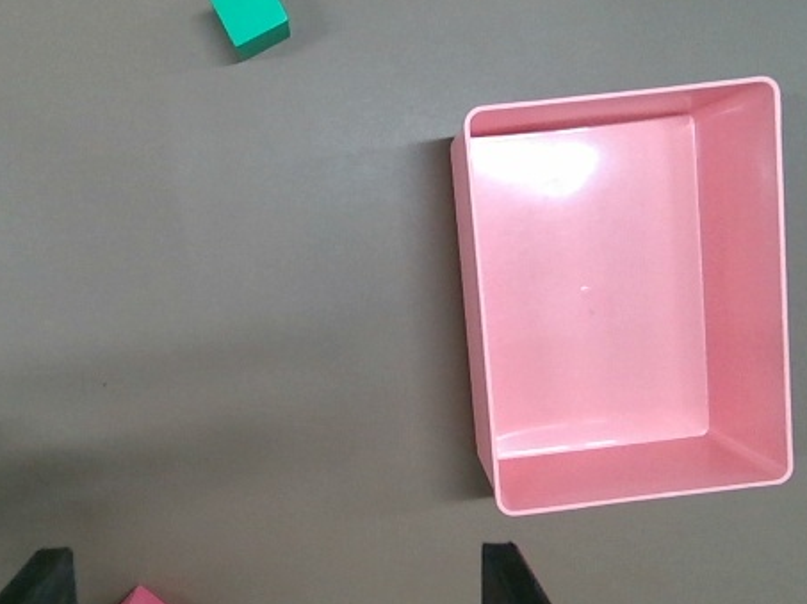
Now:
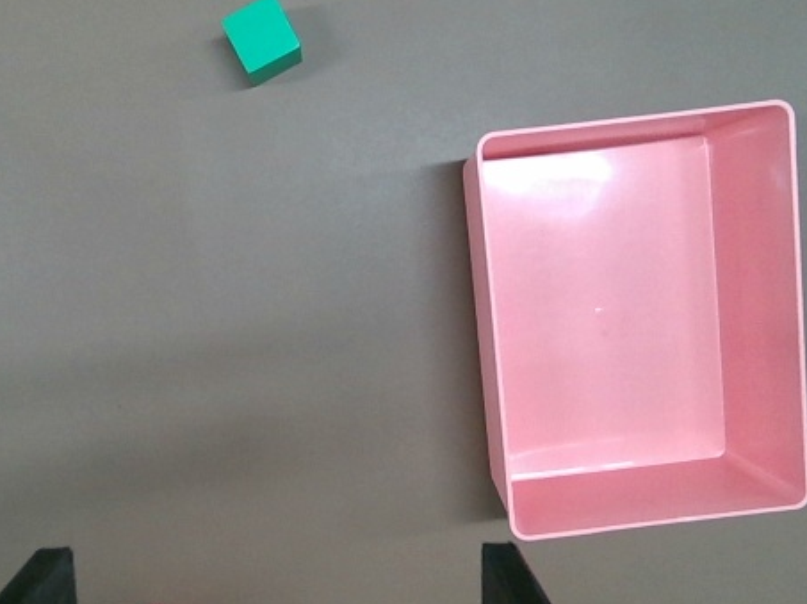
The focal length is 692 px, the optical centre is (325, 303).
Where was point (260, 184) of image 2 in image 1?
[248, 160]
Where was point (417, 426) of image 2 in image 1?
[404, 405]
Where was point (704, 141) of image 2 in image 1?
[690, 120]
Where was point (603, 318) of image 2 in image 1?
[589, 296]
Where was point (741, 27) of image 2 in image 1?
[729, 6]
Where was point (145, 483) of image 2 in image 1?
[130, 462]
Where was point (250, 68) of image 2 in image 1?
[237, 42]
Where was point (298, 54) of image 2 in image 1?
[286, 28]
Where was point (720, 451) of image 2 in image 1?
[704, 429]
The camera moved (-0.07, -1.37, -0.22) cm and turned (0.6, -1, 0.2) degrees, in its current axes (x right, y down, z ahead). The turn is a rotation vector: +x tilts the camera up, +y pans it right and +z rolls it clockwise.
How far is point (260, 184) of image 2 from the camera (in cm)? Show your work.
In image 1: (248, 160)
Lens distortion: small
Without the rotation = (248, 160) rotated by (-0.6, 1, -0.2) degrees = (260, 168)
Shift in y = 168 - 184 = -16 px
Pixels from centre = 168 - 303 = -135 px
Depth = (focal length · move down - pixels from centre · move ahead) / shift = (692 · (-1.37) - (-135) · (-0.22)) / (-16) = (-948.04 - 29.7) / (-16) = -977.74 / (-16) = 61.1 cm
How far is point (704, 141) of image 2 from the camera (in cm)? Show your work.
In image 1: (690, 120)
Lens distortion: small
Without the rotation = (690, 120) rotated by (-0.6, 1, -0.2) degrees = (704, 125)
Shift in y = 125 - 141 = -16 px
Pixels from centre = 125 - 303 = -178 px
Depth = (focal length · move down - pixels from centre · move ahead) / shift = (692 · (-1.37) - (-178) · (-0.22)) / (-16) = (-948.04 - 39.16) / (-16) = -987.2 / (-16) = 61.7 cm
